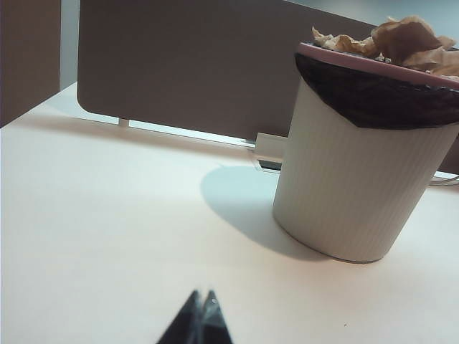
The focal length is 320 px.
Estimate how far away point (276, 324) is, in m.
0.329
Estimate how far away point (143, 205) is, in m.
0.478
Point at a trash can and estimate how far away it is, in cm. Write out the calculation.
Position in the image: (357, 171)
Opposite edges: (338, 258), (384, 63)
Size in the image = sqrt((384 - 338)^2 + (258 - 63)^2) = 200 px
True size ≈ 25.9 cm
Depth = focal length * true size / size in the image = 320 * 25.9 / 200 = 41.4 cm
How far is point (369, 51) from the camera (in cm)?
41.5
